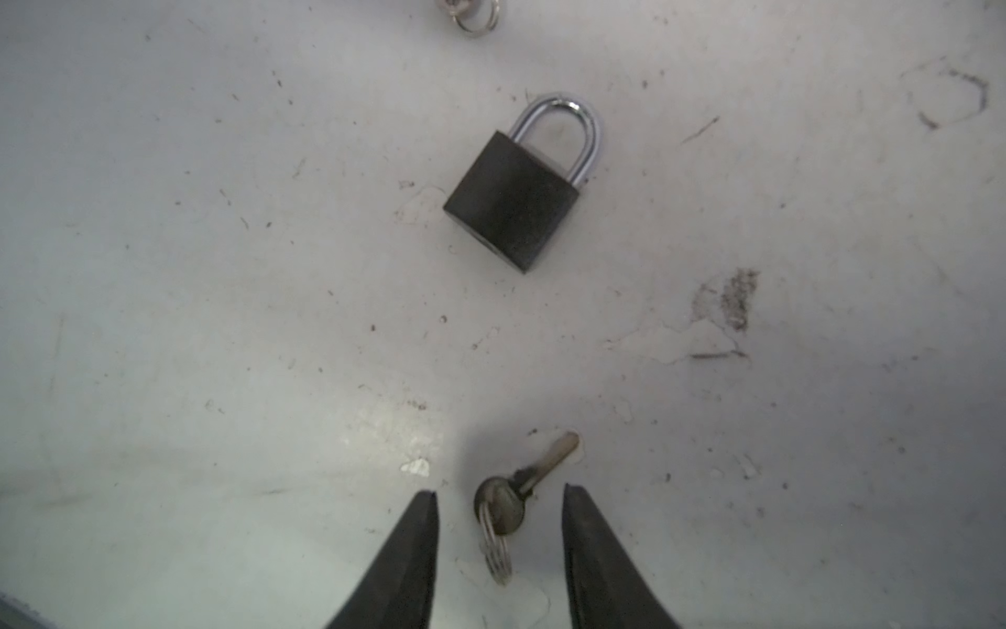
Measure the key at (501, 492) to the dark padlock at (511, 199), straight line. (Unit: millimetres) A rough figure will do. 85
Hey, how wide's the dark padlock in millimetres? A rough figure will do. 31
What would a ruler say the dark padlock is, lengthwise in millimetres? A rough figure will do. 56
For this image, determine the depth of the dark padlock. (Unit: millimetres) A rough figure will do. 104
